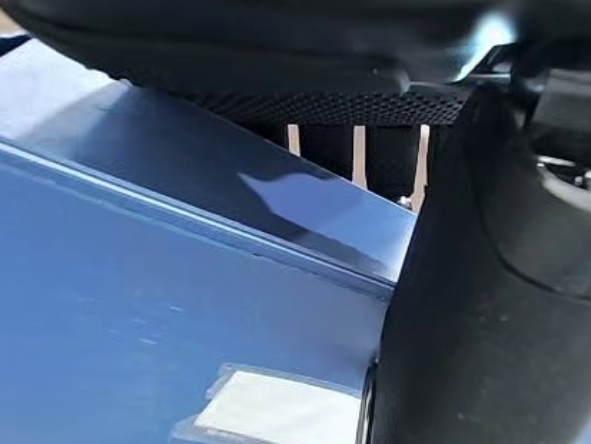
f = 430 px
Report the depth value at the surface at (571, 363).
Answer:
Approximately 2.3 inches.
Measure the surface at (571, 363) to the surface at (264, 348), straight line.
Answer:
2.8 inches
In this image, is the surface at (233, 252) over 2 inches away from the camera?
Answer:
yes
The surface at (451, 238) is how far from the camera?
Answer:
It's 2.5 inches away.
